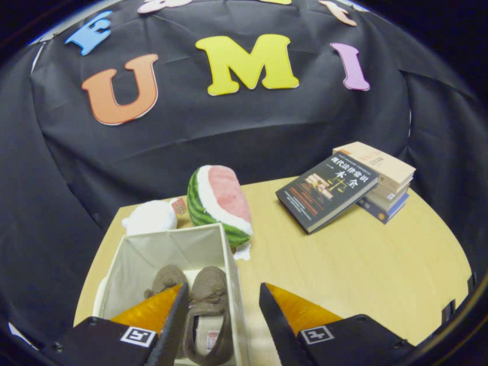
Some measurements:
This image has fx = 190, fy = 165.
The z-distance from the camera to the storage box at (188, 248) is 34.7 centimeters.
From the image, the width of the watermelon-slice plush at (217, 202) is estimated at 14.4 centimeters.
